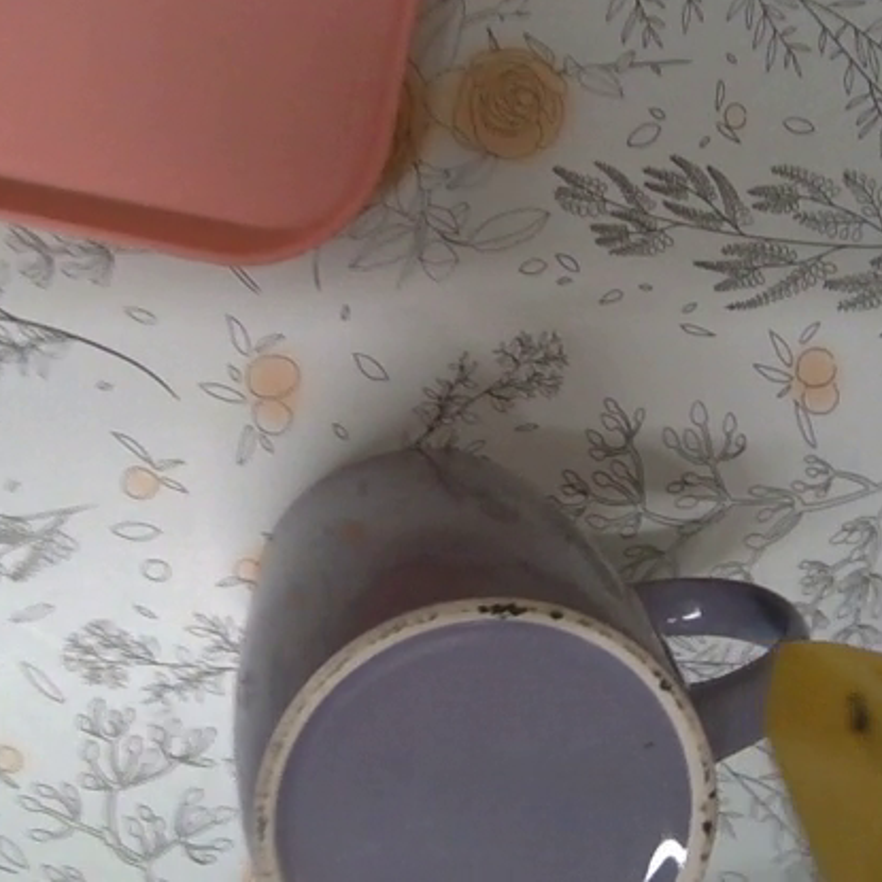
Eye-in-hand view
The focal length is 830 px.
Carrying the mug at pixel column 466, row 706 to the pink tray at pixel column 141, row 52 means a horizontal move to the left in the frame.
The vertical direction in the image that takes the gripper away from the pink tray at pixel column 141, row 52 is down.
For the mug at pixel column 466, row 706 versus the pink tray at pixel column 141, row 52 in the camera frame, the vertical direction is down.
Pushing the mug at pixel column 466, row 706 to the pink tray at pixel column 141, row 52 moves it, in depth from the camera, farther
